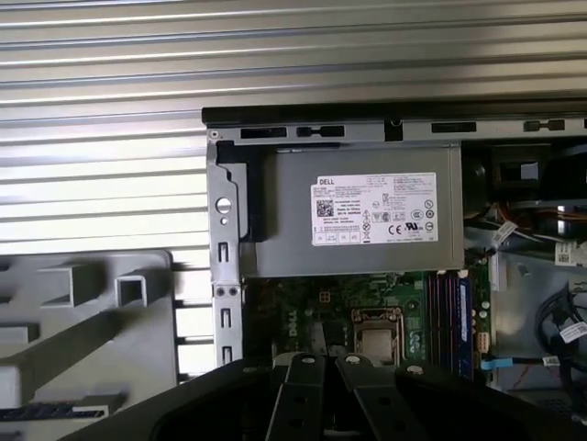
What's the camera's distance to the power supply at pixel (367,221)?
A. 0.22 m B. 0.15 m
A
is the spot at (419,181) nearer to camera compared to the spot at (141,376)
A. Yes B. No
A
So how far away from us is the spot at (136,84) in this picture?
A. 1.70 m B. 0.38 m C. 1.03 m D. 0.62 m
B
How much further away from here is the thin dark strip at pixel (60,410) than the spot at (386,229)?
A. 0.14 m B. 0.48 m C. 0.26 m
A
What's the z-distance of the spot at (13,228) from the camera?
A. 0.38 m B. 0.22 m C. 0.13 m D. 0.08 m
A
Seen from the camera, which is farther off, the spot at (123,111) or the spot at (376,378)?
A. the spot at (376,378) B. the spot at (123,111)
B
